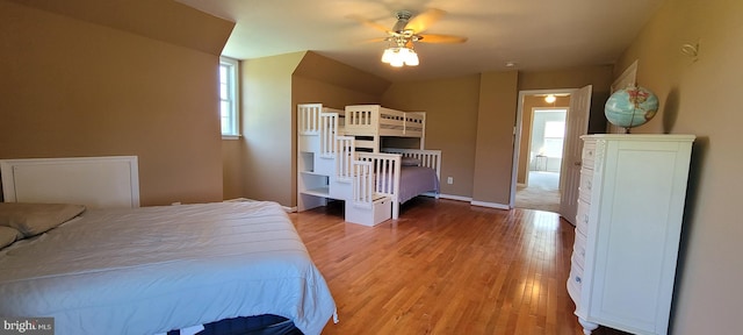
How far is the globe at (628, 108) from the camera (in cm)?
181.9
